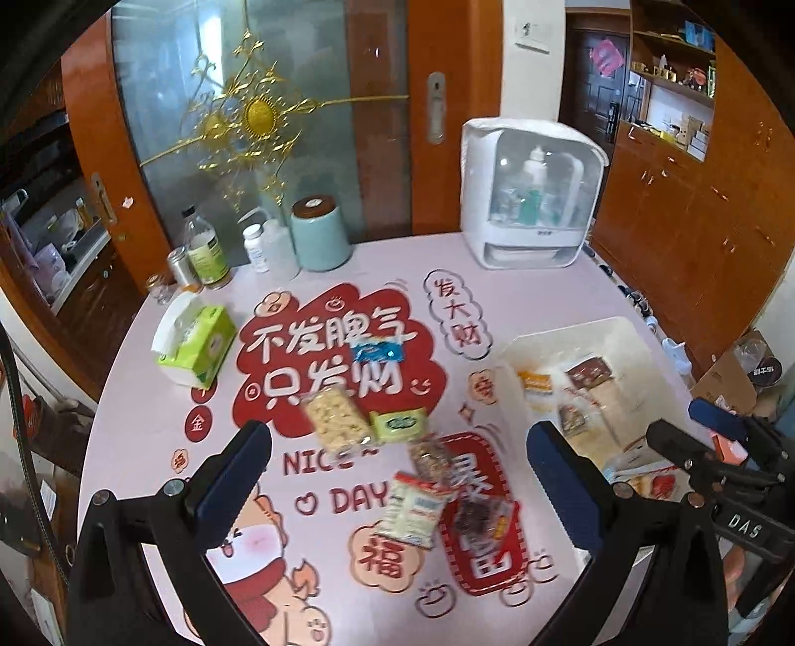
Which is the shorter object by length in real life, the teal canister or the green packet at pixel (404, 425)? the green packet
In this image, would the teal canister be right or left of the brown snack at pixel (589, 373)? left
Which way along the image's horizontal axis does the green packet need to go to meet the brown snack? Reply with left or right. right
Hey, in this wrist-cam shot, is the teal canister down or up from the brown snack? up
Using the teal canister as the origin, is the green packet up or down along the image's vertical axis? down
